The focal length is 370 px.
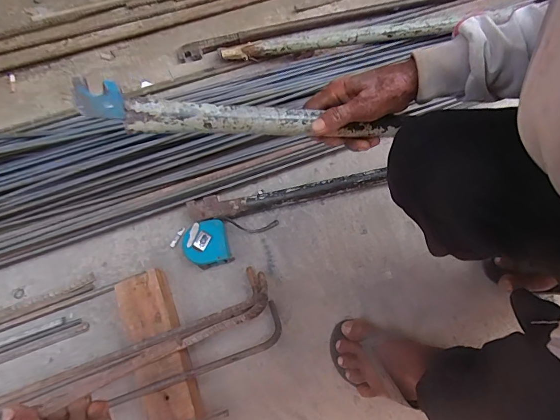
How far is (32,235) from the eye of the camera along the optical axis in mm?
712

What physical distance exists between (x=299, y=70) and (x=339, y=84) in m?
0.358

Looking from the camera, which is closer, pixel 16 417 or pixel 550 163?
pixel 550 163

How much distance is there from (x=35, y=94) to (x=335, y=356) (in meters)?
0.810

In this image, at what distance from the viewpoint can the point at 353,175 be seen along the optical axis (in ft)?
2.292

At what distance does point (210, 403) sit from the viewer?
1.976 feet

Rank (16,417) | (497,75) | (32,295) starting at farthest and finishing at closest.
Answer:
1. (32,295)
2. (497,75)
3. (16,417)

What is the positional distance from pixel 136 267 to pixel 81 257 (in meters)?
0.103

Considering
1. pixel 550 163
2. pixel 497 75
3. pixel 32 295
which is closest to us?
pixel 550 163

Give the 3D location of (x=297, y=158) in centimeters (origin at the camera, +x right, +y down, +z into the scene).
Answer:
(3.5, -9.8, 71.6)

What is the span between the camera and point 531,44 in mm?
386

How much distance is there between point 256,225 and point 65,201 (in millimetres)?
349

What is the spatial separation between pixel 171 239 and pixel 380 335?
40.6 centimetres

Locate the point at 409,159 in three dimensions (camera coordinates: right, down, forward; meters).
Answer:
(0.141, -0.055, 0.397)

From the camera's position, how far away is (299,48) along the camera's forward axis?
0.766 metres

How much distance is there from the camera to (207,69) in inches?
32.09

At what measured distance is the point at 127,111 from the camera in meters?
0.370

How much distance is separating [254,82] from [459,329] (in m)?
0.596

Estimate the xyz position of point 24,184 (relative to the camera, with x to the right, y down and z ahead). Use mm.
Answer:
(-455, -46, 708)

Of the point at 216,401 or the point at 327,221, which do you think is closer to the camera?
the point at 216,401

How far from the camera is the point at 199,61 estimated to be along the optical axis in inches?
32.25

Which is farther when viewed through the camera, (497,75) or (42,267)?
(42,267)

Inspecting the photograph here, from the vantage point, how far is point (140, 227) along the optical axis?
0.724 m
